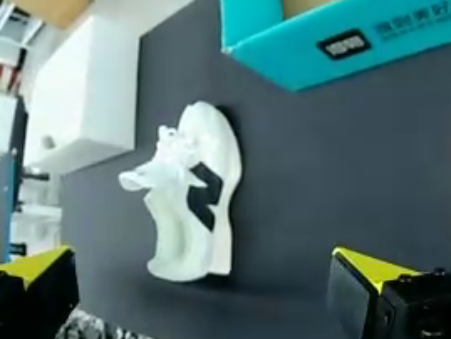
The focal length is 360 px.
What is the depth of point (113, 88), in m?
0.781
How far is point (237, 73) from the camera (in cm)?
61.4
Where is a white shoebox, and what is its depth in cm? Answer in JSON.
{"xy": [81, 114], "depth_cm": 70.1}
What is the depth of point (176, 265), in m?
0.491
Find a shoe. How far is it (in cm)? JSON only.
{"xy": [190, 178], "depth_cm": 52.5}
